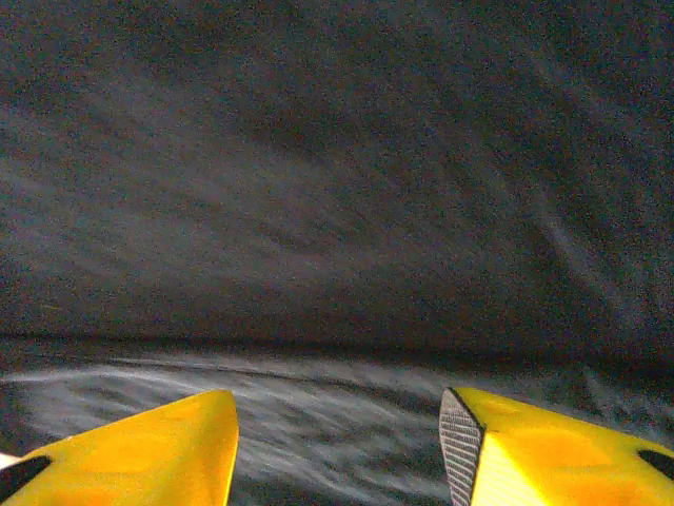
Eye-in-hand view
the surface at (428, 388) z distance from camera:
15.9 centimetres.
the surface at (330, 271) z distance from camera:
15.2 centimetres.
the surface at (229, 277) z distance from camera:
17.2 centimetres.
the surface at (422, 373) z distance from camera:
15.6 centimetres.
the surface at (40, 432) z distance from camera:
32.3 centimetres.
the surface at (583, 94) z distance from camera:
9.9 centimetres.
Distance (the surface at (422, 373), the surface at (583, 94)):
10.5 centimetres.
